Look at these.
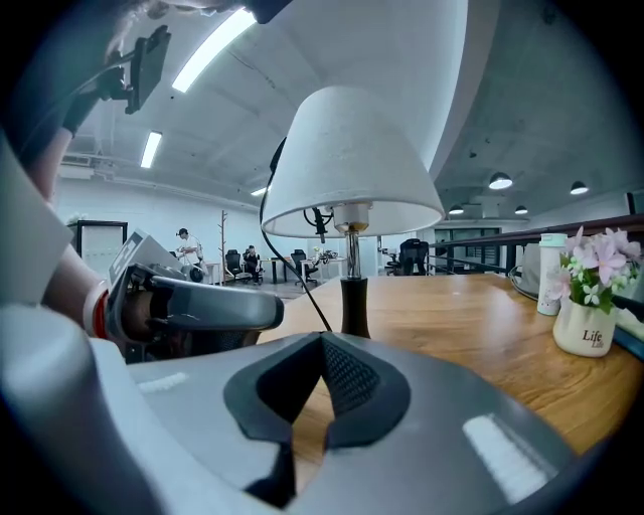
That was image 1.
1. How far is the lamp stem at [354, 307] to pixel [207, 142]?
4.43 m
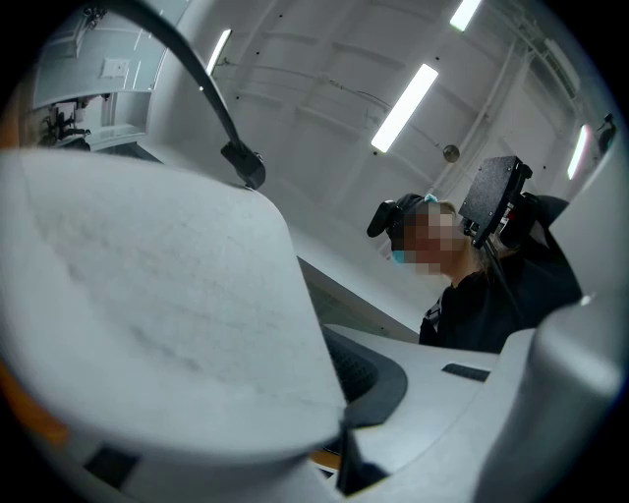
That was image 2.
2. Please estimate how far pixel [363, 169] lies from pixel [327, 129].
0.83 m
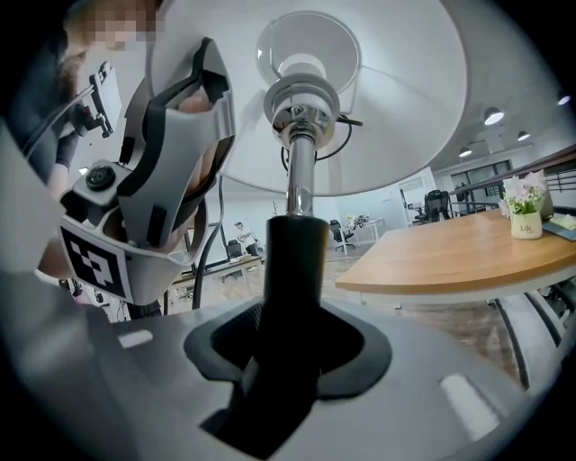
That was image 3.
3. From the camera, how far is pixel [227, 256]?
1.34 m
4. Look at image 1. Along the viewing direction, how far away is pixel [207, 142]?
2.51 m
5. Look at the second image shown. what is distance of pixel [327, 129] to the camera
1.87 m
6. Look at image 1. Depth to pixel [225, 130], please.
2.35 m
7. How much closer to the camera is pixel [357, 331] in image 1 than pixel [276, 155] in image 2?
2.09 m
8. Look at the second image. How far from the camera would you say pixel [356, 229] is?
2.41 m
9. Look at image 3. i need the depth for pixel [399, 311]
0.93 m
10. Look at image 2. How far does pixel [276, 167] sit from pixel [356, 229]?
1.76 m
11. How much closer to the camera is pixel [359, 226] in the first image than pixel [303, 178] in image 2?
2.16 m
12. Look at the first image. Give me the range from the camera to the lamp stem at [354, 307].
0.18 m
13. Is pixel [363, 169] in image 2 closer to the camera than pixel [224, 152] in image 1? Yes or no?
Yes
